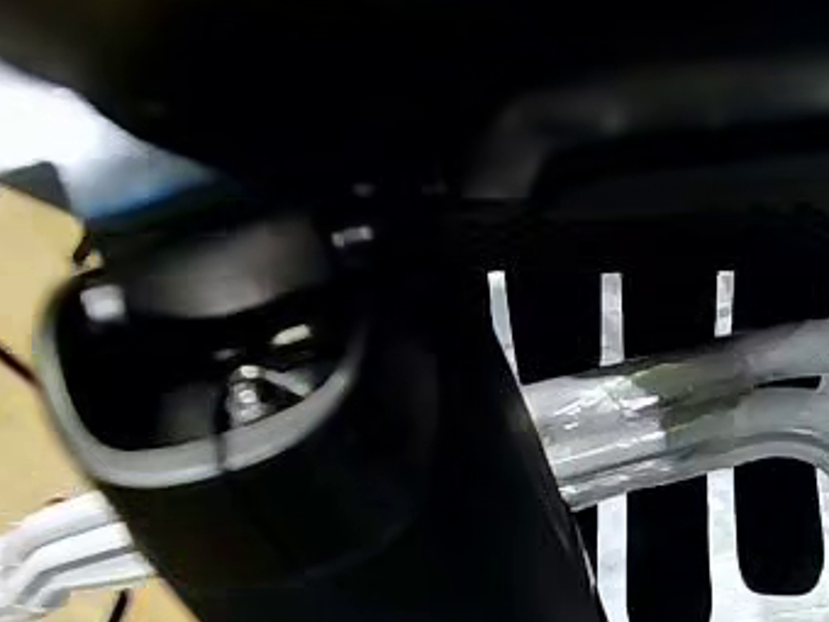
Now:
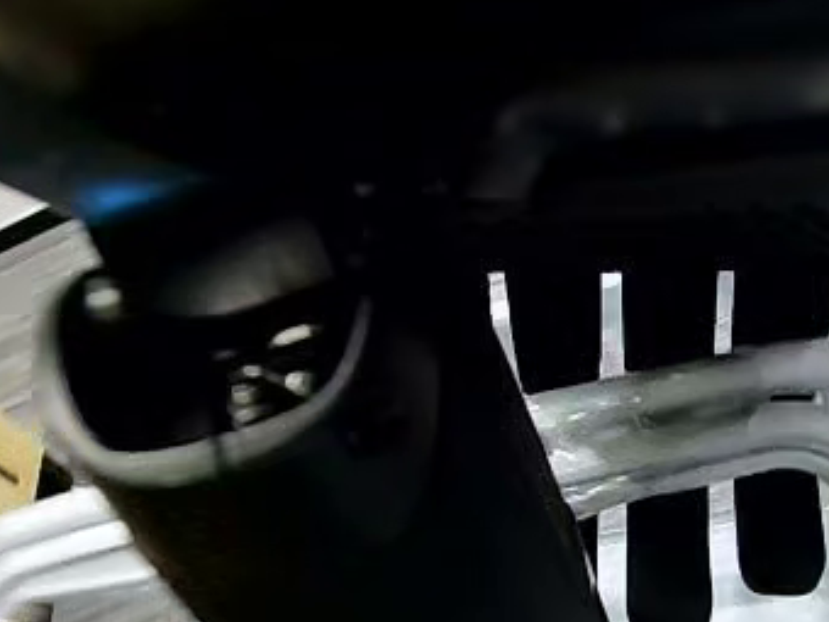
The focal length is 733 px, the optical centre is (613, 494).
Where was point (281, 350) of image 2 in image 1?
on the gripper
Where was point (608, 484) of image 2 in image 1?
moved
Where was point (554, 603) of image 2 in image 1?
on the gripper
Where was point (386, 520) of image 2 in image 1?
on the gripper
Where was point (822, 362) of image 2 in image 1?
moved
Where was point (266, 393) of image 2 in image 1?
on the gripper
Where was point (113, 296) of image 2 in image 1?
on the gripper
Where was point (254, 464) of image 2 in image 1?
on the gripper
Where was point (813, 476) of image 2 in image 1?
on the gripper
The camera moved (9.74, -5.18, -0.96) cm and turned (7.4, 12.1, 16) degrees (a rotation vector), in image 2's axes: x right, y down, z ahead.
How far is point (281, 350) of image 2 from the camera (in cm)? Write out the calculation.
In image 1: it moves with the camera, so can't triangulate
Estimated depth ≈ 6.1 cm
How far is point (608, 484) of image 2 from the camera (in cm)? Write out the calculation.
In image 1: it moved, so can't triangulate
Estimated depth ≈ 9.9 cm
